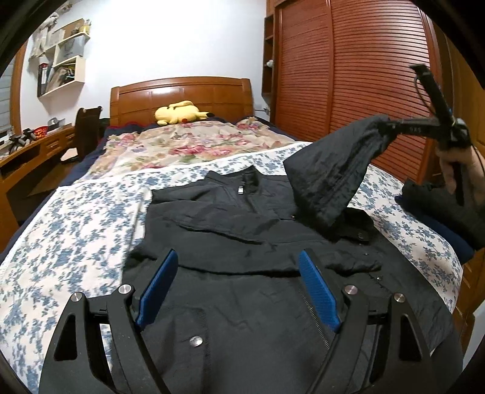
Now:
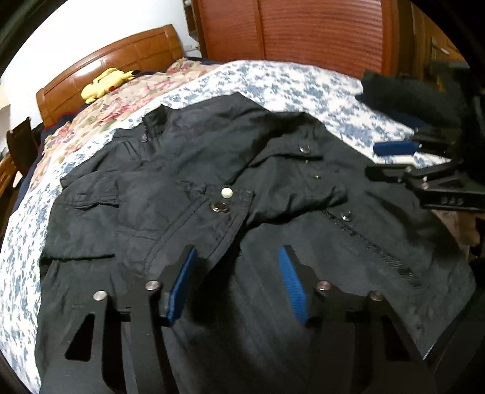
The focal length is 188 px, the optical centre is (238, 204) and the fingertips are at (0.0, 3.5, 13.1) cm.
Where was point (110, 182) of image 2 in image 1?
[224, 218]
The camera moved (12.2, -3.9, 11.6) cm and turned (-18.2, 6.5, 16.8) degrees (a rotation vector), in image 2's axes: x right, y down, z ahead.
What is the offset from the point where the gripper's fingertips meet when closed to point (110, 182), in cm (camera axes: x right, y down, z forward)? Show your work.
Match in image 1: (224, 218)
Lens distortion: too large to triangulate
Depth by eye ≈ 24.6 cm
Right of the camera ≈ -20.2 cm
Down from the camera ≈ -3.5 cm
From the fingertips = (right, down, depth) - fingertips = (-20.2, -3.5, 24.6) - (0.0, 3.5, 13.1) = (-20.2, -7.0, 11.5) cm
Between the fingers? no
